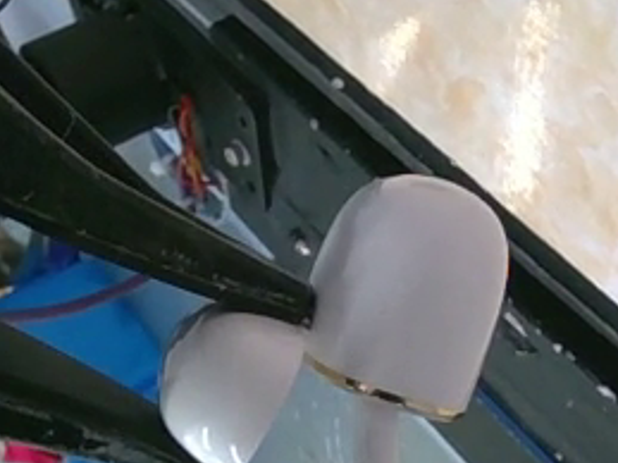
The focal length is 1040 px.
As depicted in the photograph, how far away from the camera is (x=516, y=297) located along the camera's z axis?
1.214 ft

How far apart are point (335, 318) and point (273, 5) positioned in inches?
12.17

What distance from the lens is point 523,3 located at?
29.1cm

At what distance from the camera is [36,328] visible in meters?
0.896

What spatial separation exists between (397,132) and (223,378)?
0.268 metres

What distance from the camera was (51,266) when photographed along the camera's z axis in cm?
91.9

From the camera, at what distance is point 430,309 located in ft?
0.431

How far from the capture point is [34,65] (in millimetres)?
509

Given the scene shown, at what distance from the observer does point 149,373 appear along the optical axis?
0.889 meters

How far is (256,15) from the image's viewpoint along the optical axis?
0.445 m

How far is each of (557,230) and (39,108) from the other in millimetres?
203

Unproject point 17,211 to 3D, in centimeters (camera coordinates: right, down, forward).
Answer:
(-3.4, -0.2, 12.6)

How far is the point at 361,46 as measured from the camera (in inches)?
15.02

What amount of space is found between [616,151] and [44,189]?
0.198m

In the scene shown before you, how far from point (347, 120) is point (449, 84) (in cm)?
8.9

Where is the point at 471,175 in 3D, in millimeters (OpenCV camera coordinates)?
(56, -19, 358)

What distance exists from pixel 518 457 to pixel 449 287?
295 mm

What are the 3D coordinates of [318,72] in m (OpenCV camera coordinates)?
(0.005, -0.062, 0.423)
